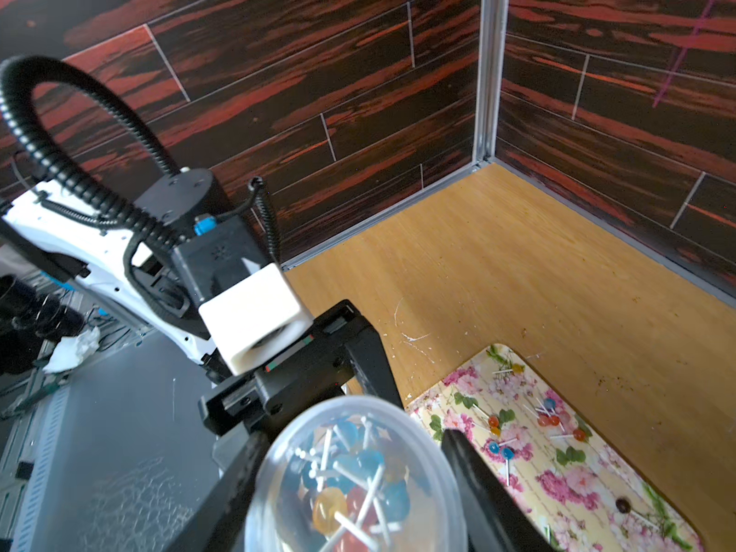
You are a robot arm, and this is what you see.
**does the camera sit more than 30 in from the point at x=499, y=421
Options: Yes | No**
No

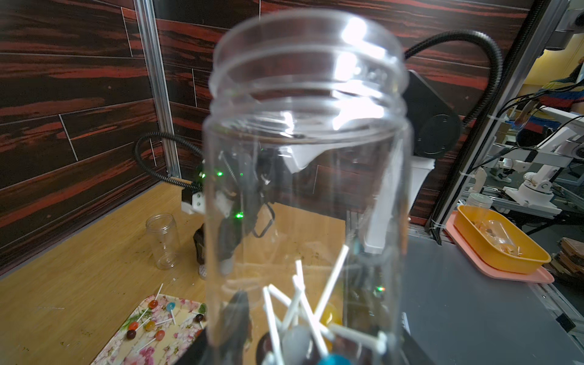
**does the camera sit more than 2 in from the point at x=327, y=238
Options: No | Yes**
Yes

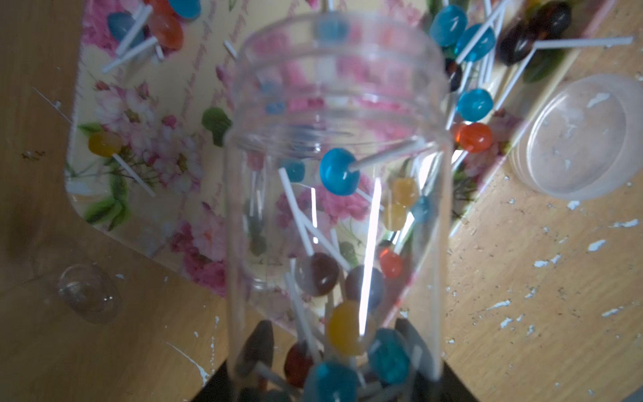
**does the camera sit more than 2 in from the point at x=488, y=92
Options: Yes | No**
Yes

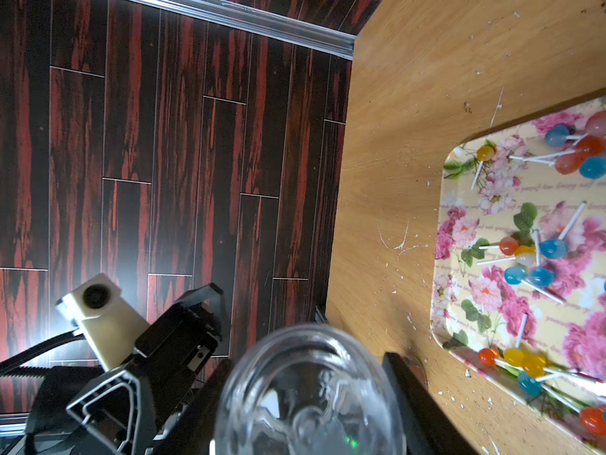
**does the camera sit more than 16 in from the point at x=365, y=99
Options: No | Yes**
Yes

